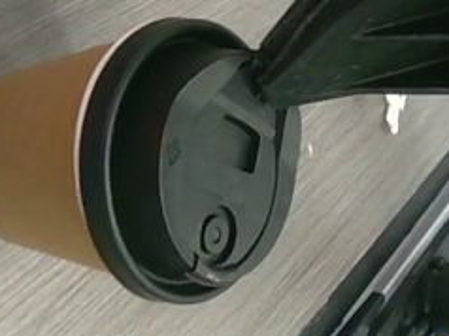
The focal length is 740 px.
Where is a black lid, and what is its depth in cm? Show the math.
Location: (187, 157)
Edges: (172, 300), (203, 22)
Span in the image = sqrt((203 - 172)**2 + (300 - 22)**2) = 280 px
Actual span ~ 8.3 cm
Distance = focal length * actual span / span in the image = 740 * 8.3 / 280 = 21.9 cm
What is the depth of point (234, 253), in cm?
23.3
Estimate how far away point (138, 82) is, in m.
0.21
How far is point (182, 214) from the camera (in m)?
0.21
